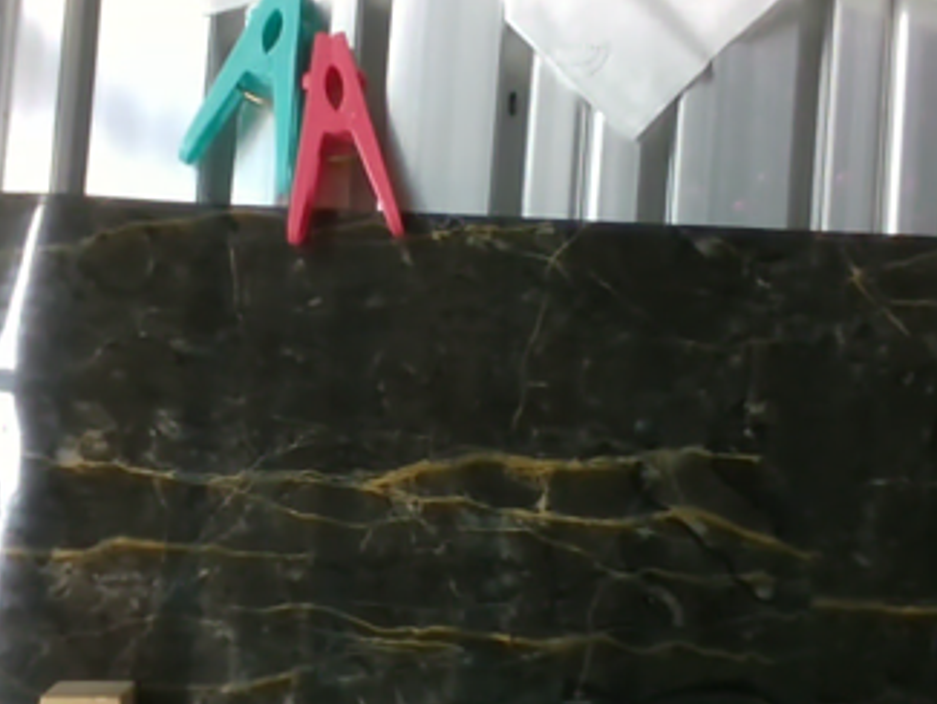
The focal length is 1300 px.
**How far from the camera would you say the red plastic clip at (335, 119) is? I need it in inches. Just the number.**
13.3

